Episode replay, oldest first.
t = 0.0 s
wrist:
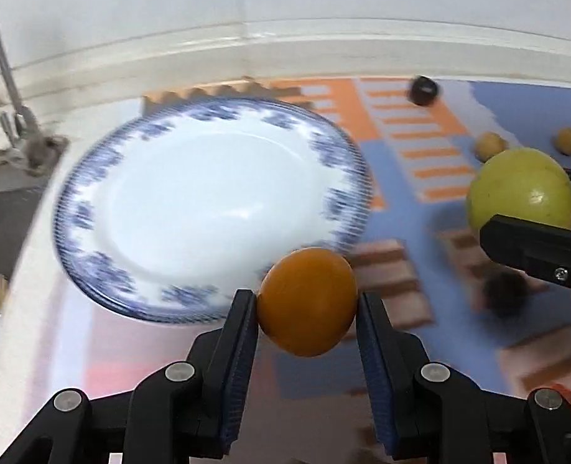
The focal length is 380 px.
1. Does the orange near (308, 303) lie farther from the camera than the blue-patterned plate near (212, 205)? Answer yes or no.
No
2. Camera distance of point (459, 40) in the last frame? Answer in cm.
It's about 36.6 cm away.
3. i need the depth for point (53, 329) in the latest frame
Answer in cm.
Close to 18.6 cm.
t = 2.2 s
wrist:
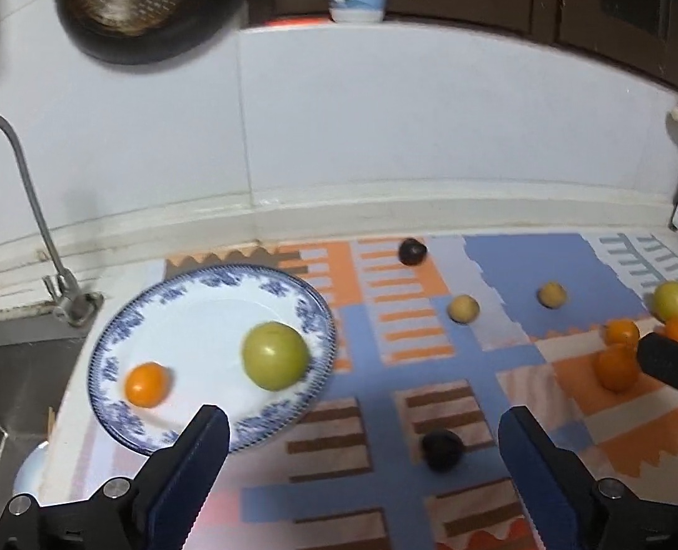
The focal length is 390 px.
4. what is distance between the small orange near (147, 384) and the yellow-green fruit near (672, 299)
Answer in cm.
About 49.9 cm.
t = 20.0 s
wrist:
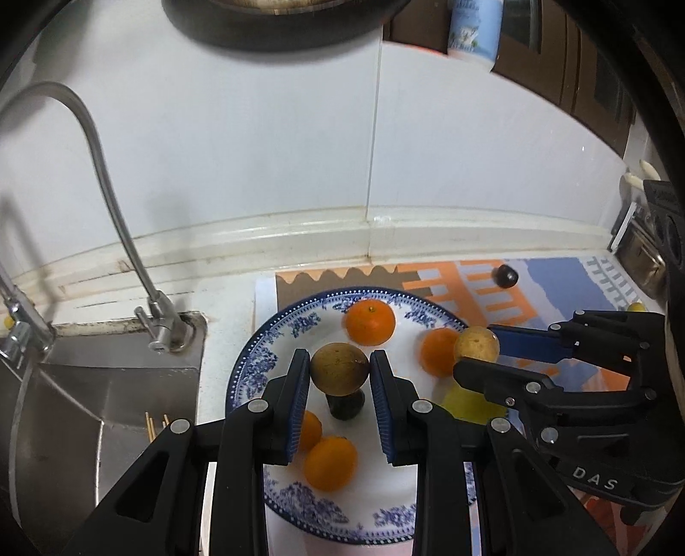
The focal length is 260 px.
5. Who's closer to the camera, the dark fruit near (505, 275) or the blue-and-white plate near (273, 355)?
It's the blue-and-white plate.
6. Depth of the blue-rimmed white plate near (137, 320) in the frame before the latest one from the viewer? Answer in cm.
32.6 cm.
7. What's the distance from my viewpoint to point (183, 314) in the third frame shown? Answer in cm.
About 24.2 cm.
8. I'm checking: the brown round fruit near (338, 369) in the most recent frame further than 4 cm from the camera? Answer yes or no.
Yes
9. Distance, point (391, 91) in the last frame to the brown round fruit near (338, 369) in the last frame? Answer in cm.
That's roughly 24.1 cm.
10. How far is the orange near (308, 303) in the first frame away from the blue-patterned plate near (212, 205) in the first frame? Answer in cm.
My estimate is 15.0 cm.
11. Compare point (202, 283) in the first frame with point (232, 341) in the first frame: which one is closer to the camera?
Point (232, 341) in the first frame is closer to the camera.
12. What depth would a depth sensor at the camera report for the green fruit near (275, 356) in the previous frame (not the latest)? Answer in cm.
About 24.9 cm from the camera.
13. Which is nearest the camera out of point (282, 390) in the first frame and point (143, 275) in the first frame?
Point (282, 390) in the first frame, it seems.
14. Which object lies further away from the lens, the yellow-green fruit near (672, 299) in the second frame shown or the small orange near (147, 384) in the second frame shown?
The yellow-green fruit is further.
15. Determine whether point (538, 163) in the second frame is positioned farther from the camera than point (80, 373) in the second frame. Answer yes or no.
Yes
